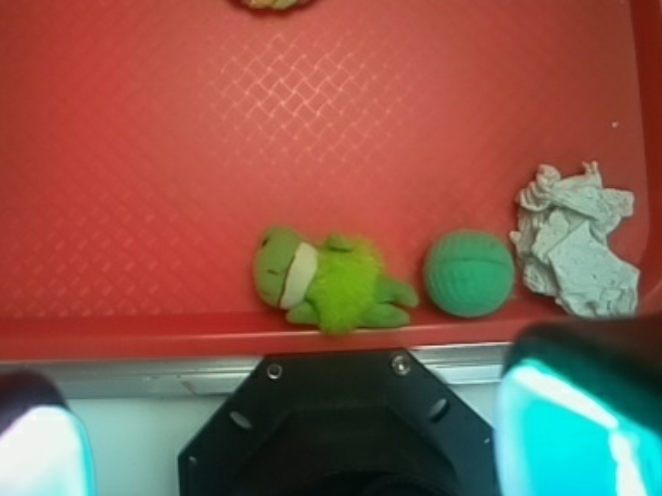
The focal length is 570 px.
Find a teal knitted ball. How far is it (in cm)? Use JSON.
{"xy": [467, 270], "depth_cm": 25.3}
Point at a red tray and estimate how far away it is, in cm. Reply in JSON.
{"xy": [50, 130], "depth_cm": 27.9}
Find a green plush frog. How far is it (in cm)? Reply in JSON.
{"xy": [327, 282], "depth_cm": 25.1}
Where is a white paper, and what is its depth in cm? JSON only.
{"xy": [574, 237], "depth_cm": 25.0}
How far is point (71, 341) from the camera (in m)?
0.263
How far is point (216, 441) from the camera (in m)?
0.254
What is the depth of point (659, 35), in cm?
27.8
